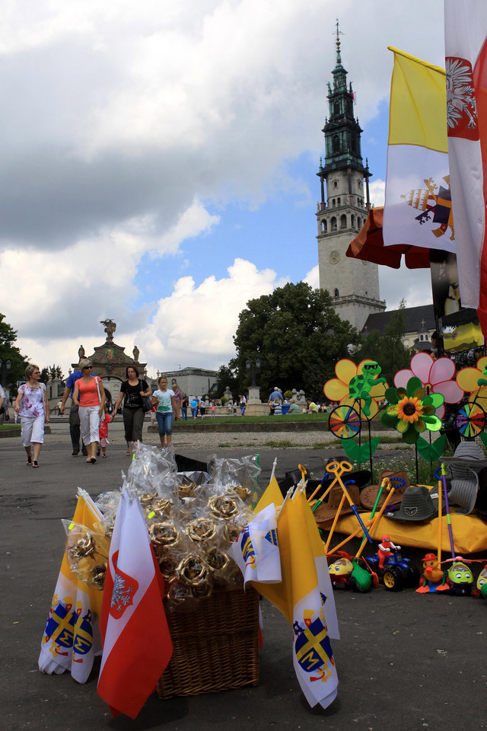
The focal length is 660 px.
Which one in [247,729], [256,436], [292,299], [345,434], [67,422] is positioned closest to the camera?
[247,729]

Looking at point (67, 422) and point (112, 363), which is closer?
point (67, 422)

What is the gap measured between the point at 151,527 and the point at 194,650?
55cm

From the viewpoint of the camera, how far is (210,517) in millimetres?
3053

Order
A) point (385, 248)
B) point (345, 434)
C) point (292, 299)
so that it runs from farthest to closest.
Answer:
point (292, 299)
point (385, 248)
point (345, 434)

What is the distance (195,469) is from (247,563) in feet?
6.62

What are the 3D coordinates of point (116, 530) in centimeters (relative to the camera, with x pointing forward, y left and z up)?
(275, 53, -68)

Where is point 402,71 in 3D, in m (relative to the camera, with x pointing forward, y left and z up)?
(6.46, -1.54, 2.86)

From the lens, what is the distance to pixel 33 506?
7.68 m

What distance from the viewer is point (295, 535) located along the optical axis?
2717 millimetres

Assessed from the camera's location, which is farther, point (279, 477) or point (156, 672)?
point (279, 477)

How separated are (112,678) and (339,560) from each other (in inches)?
86.2

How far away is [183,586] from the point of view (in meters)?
2.76

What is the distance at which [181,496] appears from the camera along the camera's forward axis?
355 centimetres

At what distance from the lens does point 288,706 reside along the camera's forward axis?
271 cm

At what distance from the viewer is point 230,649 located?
2.88 meters

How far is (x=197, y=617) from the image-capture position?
9.32ft

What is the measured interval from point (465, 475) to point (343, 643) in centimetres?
178

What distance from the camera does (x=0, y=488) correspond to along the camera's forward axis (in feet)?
30.1

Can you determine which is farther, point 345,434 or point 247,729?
point 345,434

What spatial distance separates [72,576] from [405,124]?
209 inches

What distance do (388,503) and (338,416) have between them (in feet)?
5.51

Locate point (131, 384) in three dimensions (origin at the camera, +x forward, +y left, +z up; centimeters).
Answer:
(1231, 208, -36)
